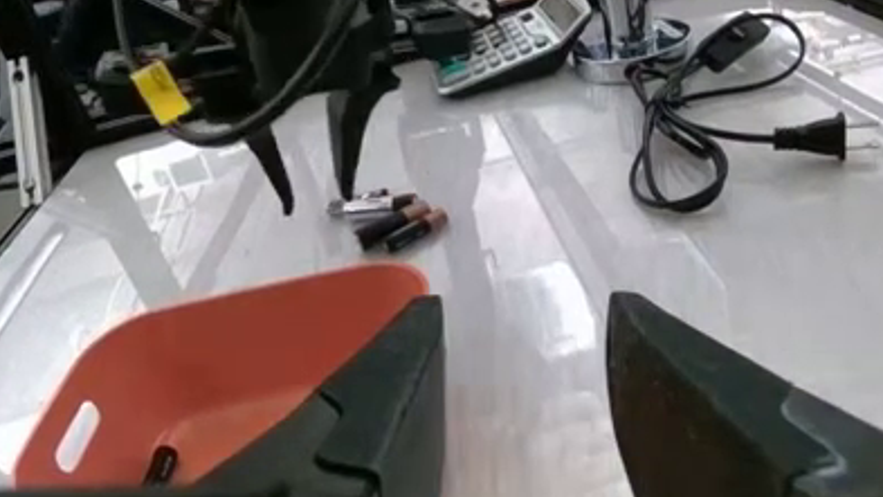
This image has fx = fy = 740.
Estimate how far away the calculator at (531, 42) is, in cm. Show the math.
Actual size ≈ 13.8 cm
Edge pixels: (439, 93), (589, 11)
Size in pixels = √((589 − 439)² + (93 − 11)²) = 171 px
Depth = focal length × actual size / size in pixels = 740 × 13.8 / 171 = 59.7 cm
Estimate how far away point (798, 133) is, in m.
0.402
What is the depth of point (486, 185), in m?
0.472
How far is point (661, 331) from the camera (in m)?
0.090
